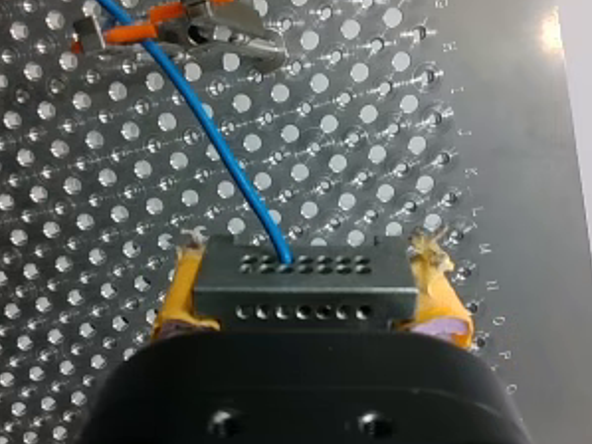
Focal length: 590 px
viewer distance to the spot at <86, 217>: 36 cm
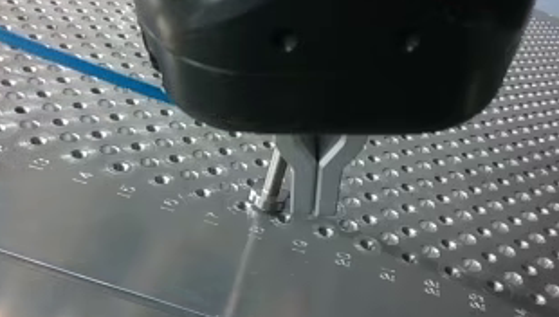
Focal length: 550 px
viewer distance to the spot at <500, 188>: 33 cm
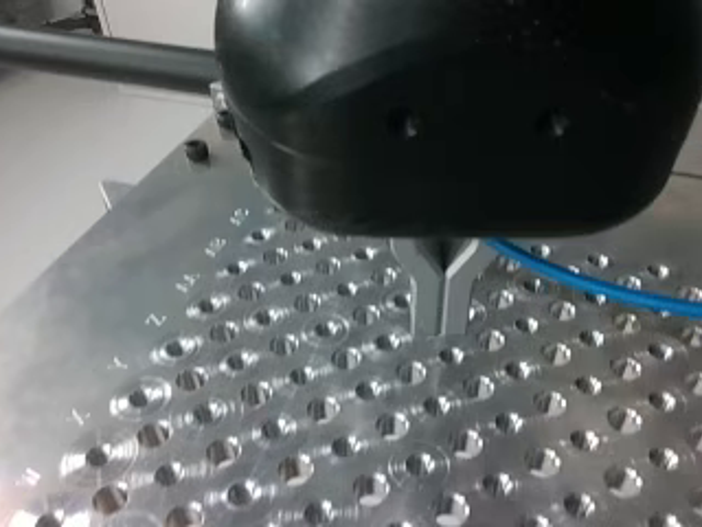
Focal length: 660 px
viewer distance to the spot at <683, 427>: 18 cm
